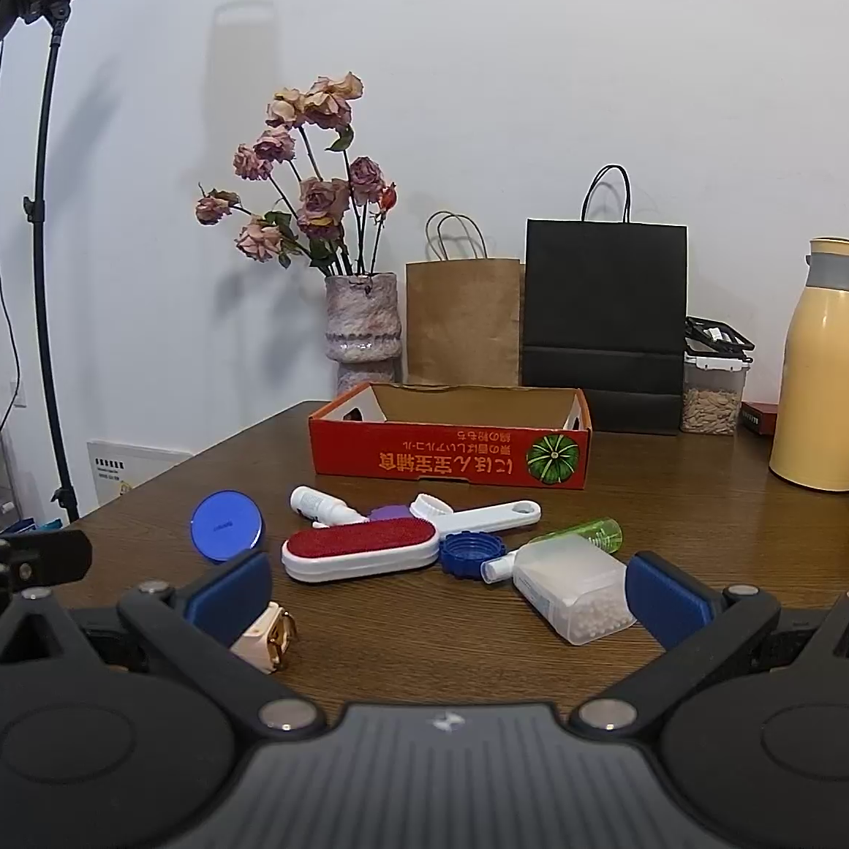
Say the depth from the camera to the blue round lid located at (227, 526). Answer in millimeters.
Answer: It's 432 millimeters away.
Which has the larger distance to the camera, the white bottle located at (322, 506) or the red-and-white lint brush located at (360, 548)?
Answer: The white bottle, by depth.
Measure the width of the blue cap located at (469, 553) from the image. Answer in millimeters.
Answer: Maybe 47 millimeters.
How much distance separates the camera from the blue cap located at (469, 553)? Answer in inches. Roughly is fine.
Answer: 17 inches.
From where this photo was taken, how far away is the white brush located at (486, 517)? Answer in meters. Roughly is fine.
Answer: The camera is 0.48 meters from the white brush located at (486, 517).
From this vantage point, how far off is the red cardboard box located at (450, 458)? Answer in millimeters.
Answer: The camera is 612 millimeters from the red cardboard box located at (450, 458).
